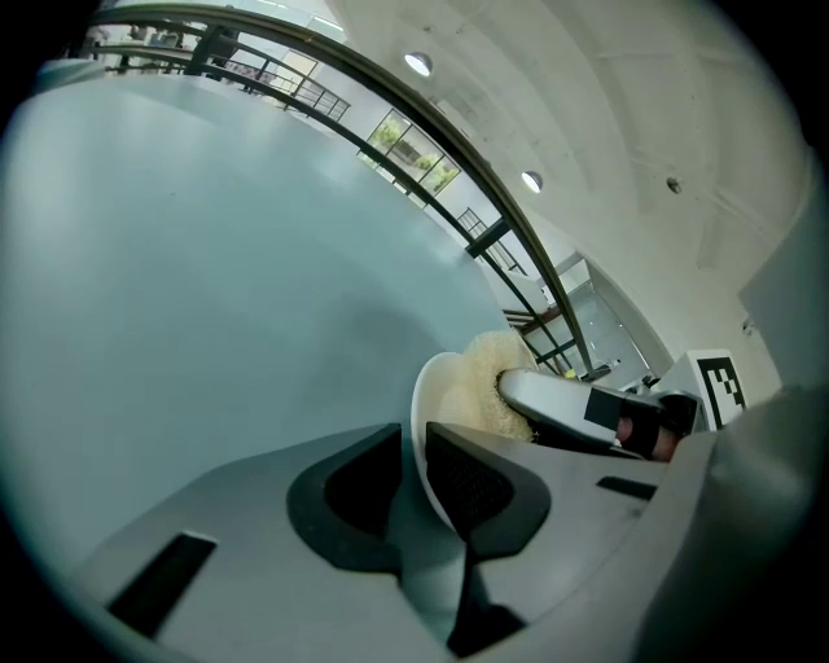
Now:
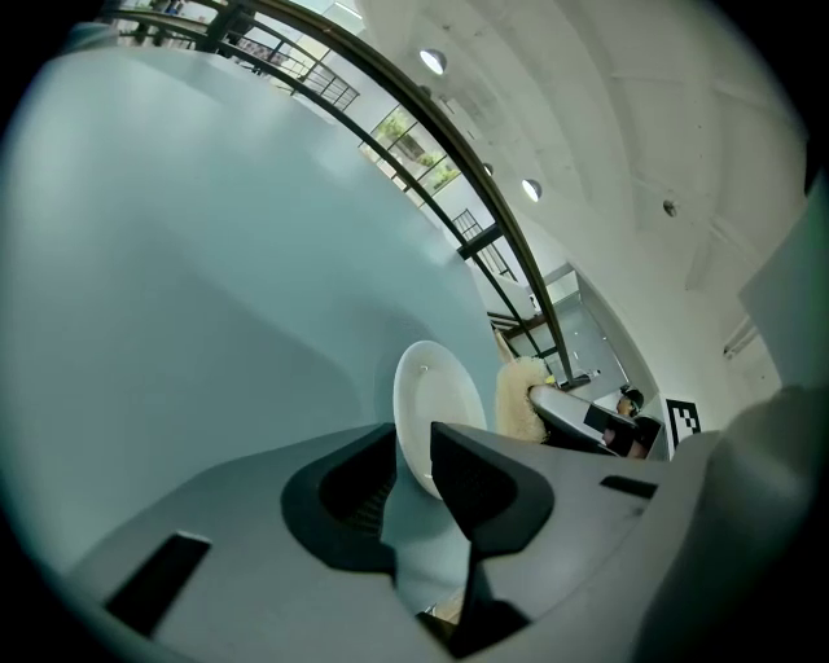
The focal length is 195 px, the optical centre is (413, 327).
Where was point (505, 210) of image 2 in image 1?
[511, 203]
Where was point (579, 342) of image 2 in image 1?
[595, 332]
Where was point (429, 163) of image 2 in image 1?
[426, 167]
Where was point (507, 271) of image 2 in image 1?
[515, 266]
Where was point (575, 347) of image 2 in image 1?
[592, 337]
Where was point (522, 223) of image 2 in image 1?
[529, 215]
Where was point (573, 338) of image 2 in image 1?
[589, 328]
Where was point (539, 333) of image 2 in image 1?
[555, 326]
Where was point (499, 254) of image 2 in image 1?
[506, 249]
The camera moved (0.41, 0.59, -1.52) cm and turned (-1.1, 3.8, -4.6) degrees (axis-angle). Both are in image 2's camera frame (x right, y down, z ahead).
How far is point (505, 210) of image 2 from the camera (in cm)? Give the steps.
Same point in image 1: (511, 203)
Lens distortion: too large to triangulate
Depth ≈ 69.2 cm
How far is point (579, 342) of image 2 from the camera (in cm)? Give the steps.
Same point in image 1: (595, 332)
Lens distortion: too large to triangulate
Depth ≈ 382.9 cm
